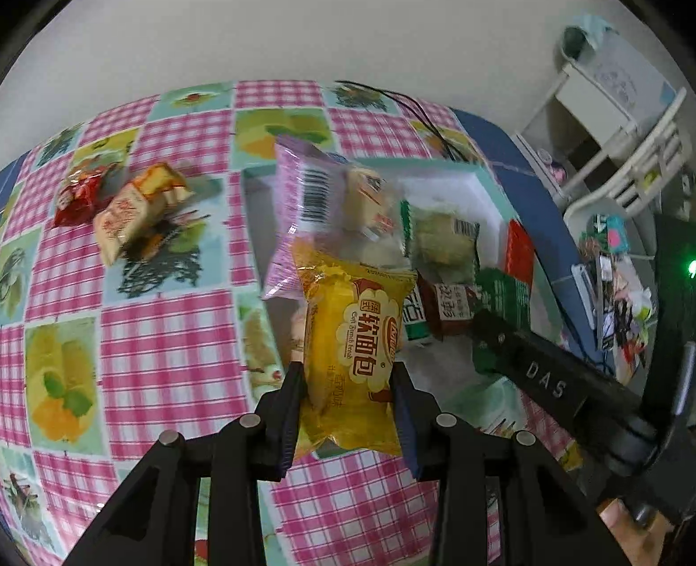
Given the spot at pixel [159, 323] and the spot at pixel [512, 421], the farther one from the lens is the spot at pixel [512, 421].
Relative to the spot at pixel [497, 448], the spot at pixel [129, 352] is further back by 95 mm.
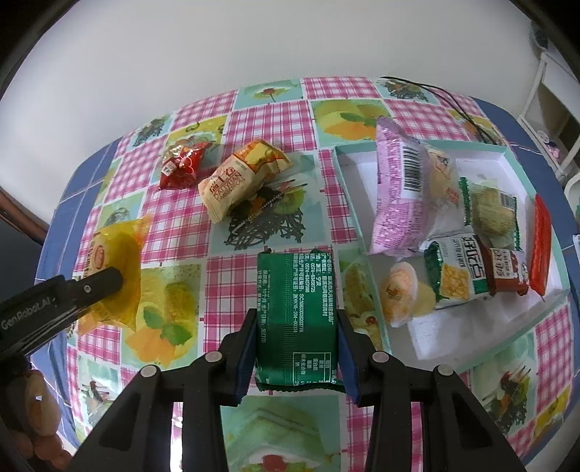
Given the spot at pixel [298, 122] and the spot at pixel [149, 353], the farther one from the lens is the spot at pixel [298, 122].
Relative to the spot at pixel [274, 293], the spot at pixel [448, 268] is further back by 42 mm.
